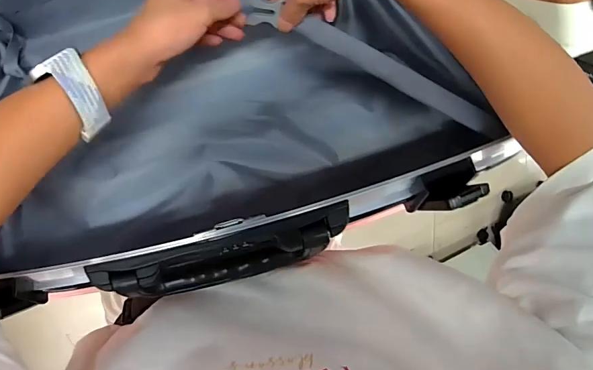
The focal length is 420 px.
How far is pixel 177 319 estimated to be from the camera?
300mm

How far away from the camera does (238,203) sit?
43.8cm

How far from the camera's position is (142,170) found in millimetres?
436

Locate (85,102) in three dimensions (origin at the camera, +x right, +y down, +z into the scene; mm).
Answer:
(-137, -53, 243)

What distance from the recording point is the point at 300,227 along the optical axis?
290 mm

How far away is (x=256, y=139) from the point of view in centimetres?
45.3

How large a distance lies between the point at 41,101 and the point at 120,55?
2.55 inches

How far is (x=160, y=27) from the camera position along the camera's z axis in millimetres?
273

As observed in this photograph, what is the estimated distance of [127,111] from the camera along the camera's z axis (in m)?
0.47

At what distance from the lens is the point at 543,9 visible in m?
0.73

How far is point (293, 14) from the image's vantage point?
1.127 feet

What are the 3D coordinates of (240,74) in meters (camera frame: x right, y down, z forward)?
(-0.065, -0.131, 0.478)

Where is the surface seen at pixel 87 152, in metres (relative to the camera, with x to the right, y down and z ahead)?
(-0.242, -0.034, 0.439)
